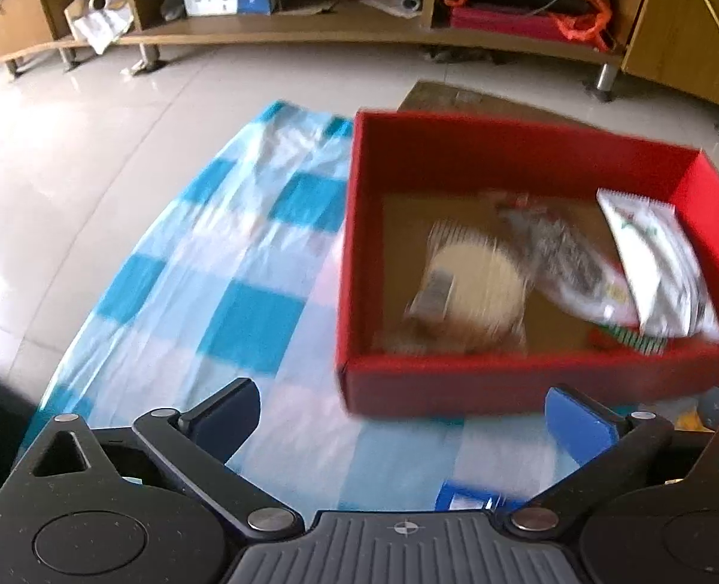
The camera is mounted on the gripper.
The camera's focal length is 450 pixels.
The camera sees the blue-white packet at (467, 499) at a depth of 0.209m.
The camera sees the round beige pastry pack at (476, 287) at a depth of 0.233m.
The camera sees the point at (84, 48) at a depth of 1.100m.
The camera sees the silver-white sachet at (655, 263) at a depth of 0.245m.
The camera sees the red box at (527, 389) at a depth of 0.204m.
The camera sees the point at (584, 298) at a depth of 0.250m.
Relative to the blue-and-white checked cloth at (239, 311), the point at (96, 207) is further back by 0.471m.
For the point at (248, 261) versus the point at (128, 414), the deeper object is the point at (248, 261).
